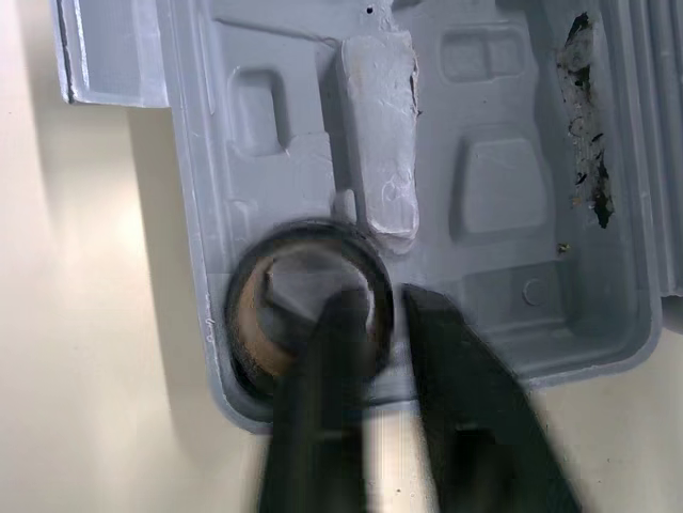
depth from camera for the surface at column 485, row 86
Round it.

Looks like 12 centimeters.

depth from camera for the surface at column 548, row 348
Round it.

Looks like 11 centimeters.

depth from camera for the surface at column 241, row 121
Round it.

Looks like 11 centimeters.

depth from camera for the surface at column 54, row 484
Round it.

Looks like 11 centimeters.

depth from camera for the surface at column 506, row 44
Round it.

Looks like 12 centimeters.

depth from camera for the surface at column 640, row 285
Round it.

Looks like 11 centimeters.

